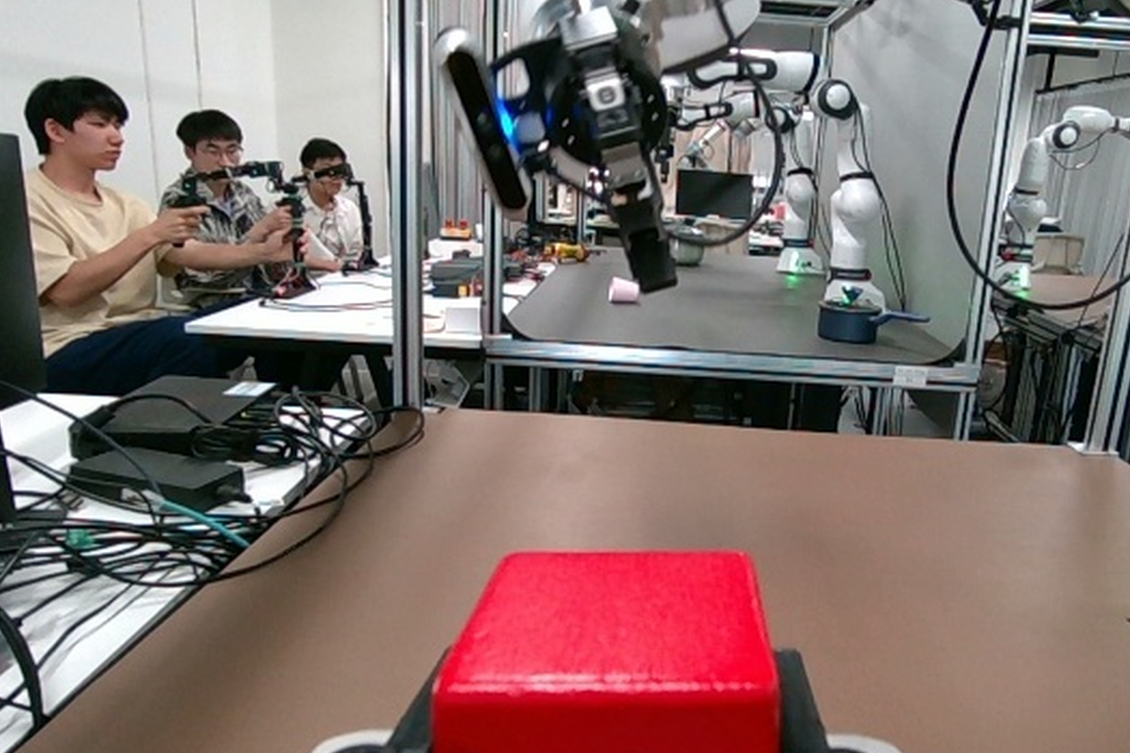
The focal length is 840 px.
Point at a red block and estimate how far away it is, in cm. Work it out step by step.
Location: (608, 713)
Endpoints: (433, 718), (778, 718)
Apparent span = 778 - 433 = 345 px
Actual span ~ 4.9 cm
Depth = focal length * actual span / apparent span = 840 * 4.9 / 345 = 11.9 cm
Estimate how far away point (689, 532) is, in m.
1.027
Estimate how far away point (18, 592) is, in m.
0.803
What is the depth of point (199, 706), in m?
0.648
